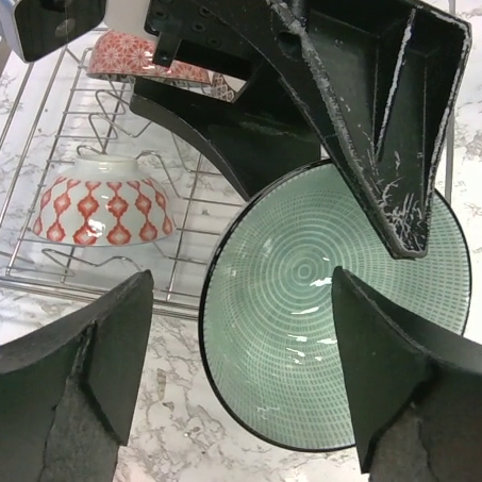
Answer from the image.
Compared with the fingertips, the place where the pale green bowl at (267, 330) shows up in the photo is lower.
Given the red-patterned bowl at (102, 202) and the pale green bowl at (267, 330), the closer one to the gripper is the pale green bowl.
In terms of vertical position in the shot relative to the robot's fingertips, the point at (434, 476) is further down.
